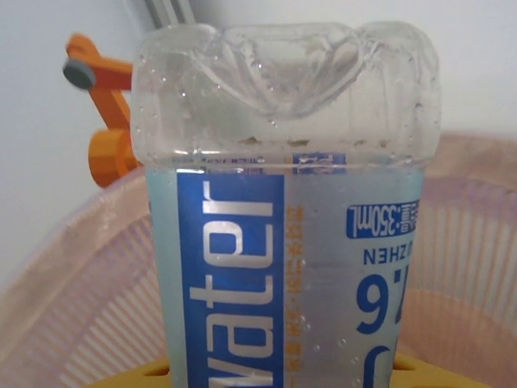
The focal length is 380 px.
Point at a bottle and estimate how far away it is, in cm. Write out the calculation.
Pixel: (286, 139)
Edge pixels: (155, 240), (412, 240)
Apparent size = 412 − 155 = 257 px
Physical size ≈ 4.3 cm
Depth = focal length × physical size ÷ apparent size = 380 × 4.3 ÷ 257 = 6.4 cm
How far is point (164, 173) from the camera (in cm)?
5.9
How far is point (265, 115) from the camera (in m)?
0.06
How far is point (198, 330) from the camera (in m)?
0.06
